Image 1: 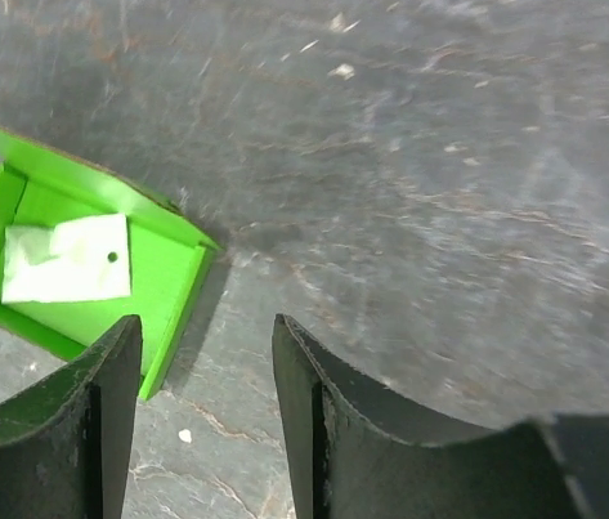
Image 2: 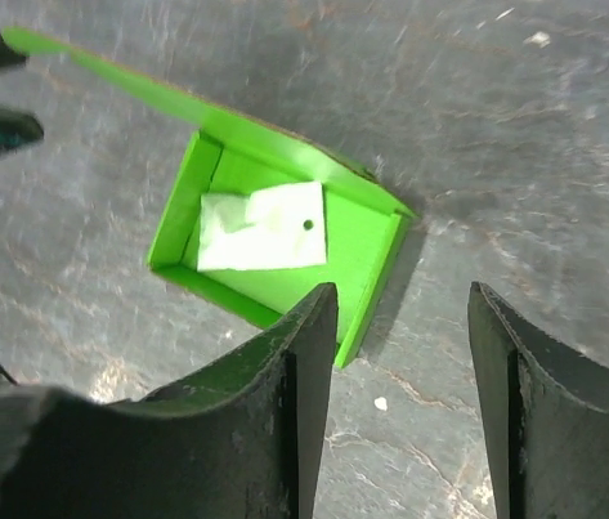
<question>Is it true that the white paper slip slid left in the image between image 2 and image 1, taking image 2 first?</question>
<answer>yes</answer>
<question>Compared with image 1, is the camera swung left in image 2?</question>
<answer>yes</answer>
